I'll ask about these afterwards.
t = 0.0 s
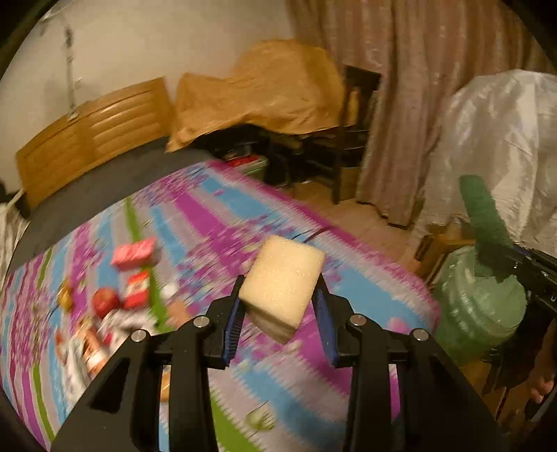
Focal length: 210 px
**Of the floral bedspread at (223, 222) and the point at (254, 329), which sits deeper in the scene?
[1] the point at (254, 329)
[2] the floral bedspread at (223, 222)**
[2] the floral bedspread at (223, 222)

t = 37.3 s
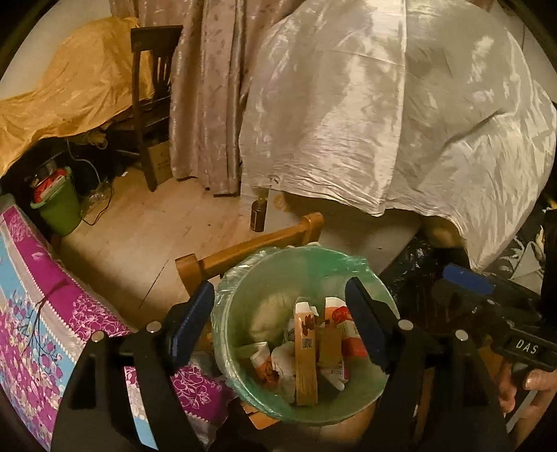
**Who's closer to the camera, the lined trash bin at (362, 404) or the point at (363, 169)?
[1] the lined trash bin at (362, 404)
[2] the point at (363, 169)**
[1] the lined trash bin at (362, 404)

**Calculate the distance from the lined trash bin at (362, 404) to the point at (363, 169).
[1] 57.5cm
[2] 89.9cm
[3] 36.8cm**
[3] 36.8cm

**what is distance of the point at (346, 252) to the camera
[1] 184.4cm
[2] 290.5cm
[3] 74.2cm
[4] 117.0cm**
[3] 74.2cm

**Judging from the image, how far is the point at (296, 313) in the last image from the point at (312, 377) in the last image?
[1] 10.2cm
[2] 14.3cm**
[1] 10.2cm

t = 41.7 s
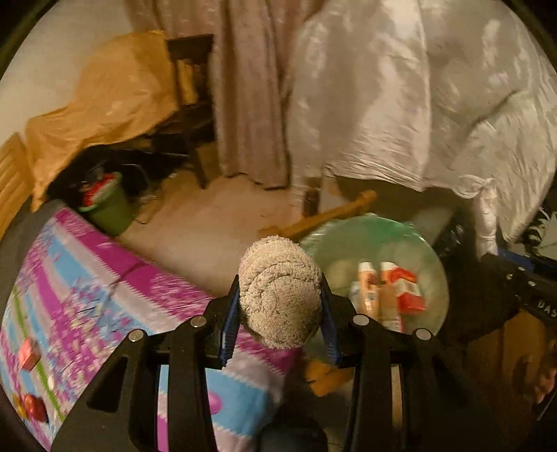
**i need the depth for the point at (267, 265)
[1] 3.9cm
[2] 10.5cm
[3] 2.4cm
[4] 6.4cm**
[2] 10.5cm

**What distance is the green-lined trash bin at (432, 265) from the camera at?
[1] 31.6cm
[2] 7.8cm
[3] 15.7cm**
[1] 31.6cm

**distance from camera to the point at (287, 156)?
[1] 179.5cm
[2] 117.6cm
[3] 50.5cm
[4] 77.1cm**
[2] 117.6cm

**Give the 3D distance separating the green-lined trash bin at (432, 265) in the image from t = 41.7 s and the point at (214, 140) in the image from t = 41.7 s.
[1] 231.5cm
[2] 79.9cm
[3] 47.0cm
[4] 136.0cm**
[4] 136.0cm

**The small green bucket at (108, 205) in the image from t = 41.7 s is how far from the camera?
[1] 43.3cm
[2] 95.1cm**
[2] 95.1cm

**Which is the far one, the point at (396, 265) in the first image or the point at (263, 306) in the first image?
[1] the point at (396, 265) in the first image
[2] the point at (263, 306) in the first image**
[1] the point at (396, 265) in the first image

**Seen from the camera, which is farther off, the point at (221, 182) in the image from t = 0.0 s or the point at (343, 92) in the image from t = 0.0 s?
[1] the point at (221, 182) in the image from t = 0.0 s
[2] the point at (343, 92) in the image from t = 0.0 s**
[2] the point at (343, 92) in the image from t = 0.0 s

